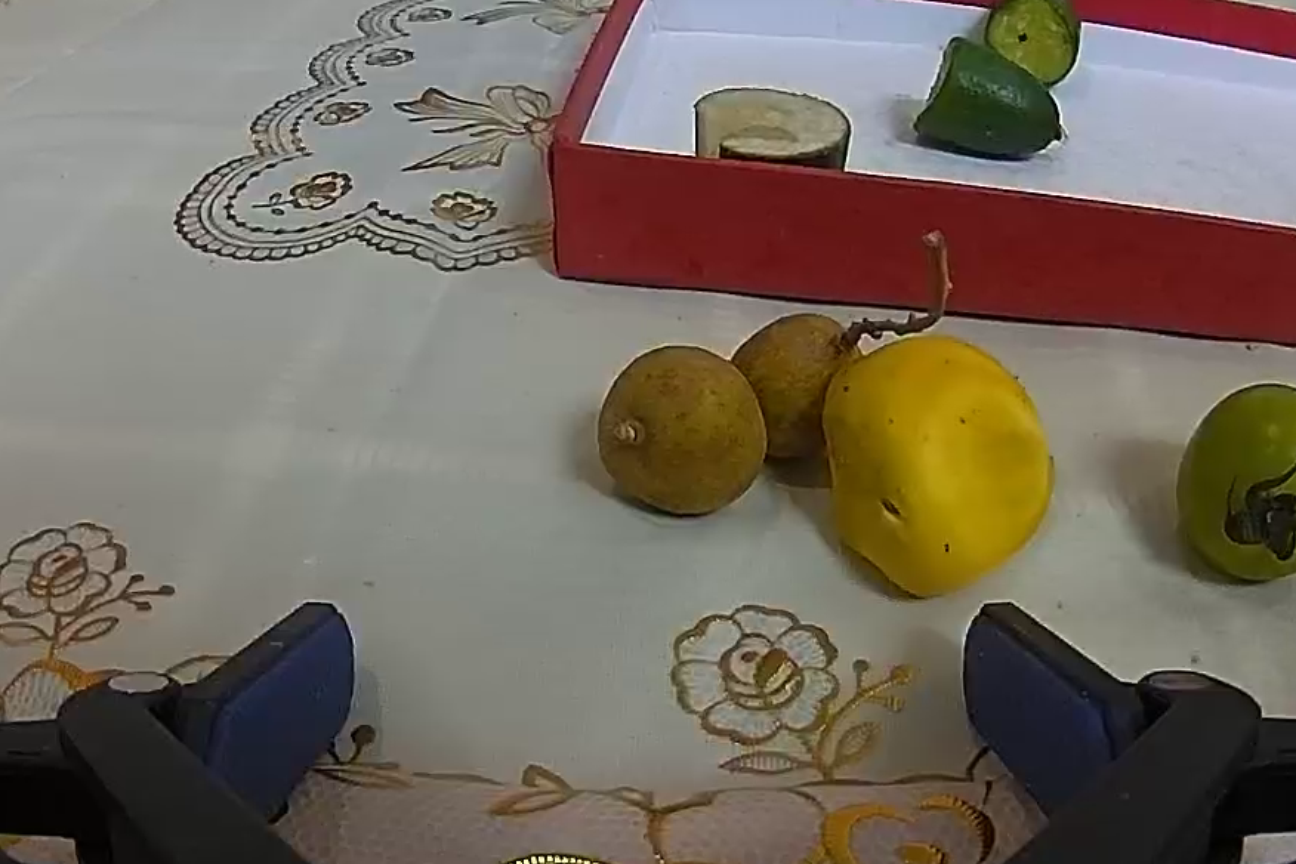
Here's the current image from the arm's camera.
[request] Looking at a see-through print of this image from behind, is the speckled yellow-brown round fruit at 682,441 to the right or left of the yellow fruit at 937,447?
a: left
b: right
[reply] b
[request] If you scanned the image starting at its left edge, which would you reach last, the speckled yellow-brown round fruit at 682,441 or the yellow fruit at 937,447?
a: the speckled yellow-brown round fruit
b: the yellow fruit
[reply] b
